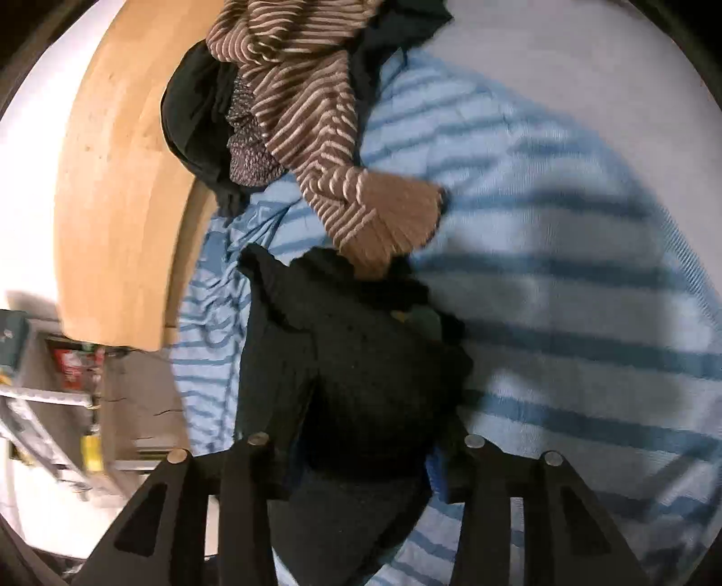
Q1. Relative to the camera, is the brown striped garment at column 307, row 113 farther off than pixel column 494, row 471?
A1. yes

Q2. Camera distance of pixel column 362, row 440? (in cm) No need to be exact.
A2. ~10 centimeters

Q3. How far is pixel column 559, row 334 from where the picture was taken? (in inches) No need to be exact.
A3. ~4 inches

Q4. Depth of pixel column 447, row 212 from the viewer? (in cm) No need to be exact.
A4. ~15 centimeters

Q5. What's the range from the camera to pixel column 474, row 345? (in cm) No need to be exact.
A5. ~14 centimeters

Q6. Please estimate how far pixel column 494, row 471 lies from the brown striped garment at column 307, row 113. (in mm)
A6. ~293 millimeters

